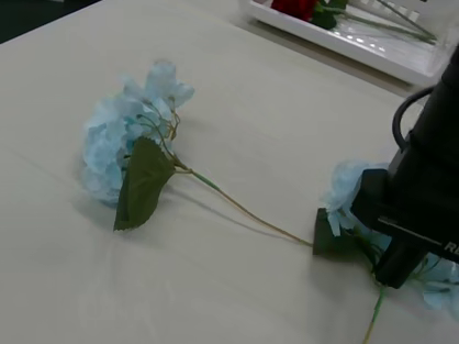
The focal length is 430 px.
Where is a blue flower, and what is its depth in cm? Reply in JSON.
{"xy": [112, 132], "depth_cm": 39.7}
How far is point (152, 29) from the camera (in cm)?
68.5
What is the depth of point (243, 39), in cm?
71.5
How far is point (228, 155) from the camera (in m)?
0.511
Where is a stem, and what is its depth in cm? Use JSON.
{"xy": [370, 330], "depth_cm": 38.5}
